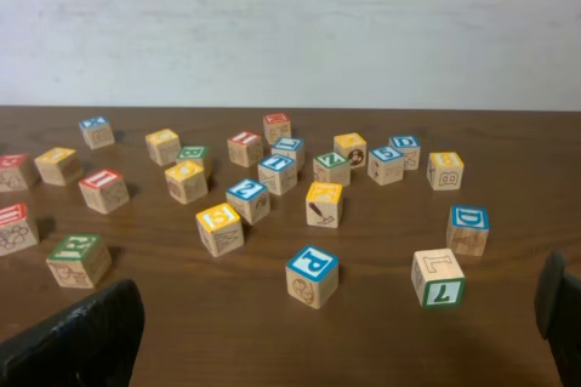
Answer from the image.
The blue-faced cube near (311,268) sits 29 centimeters from the camera.
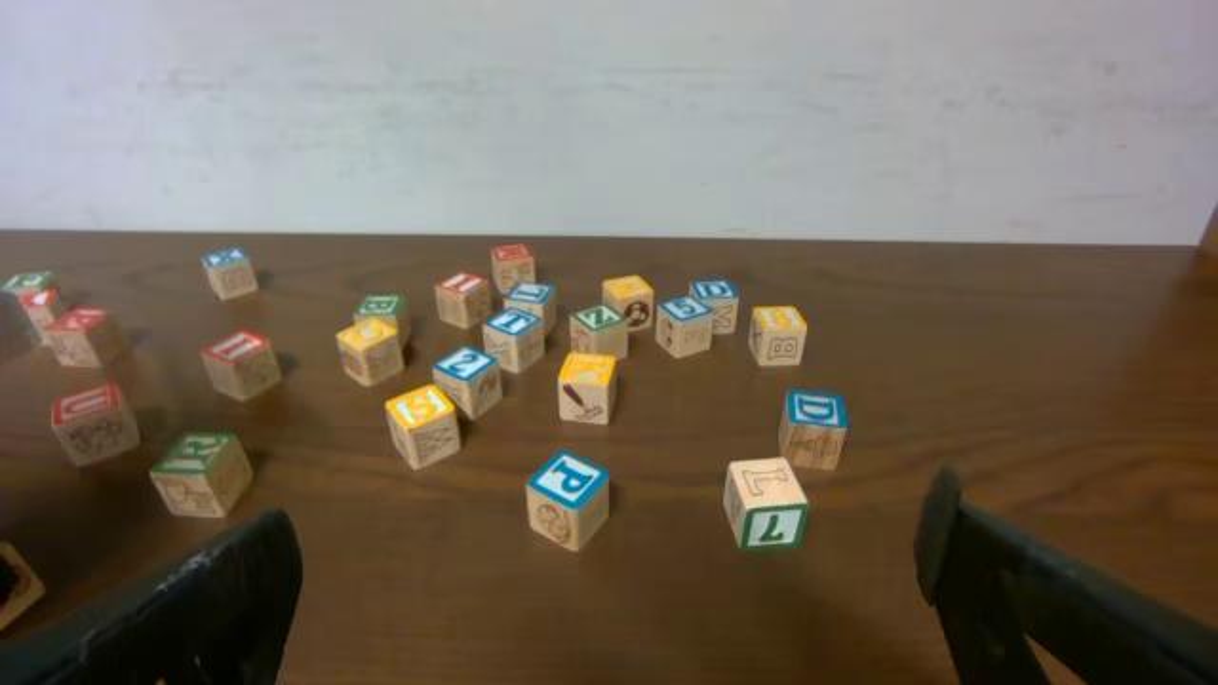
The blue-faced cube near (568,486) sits 29 centimeters from the camera.
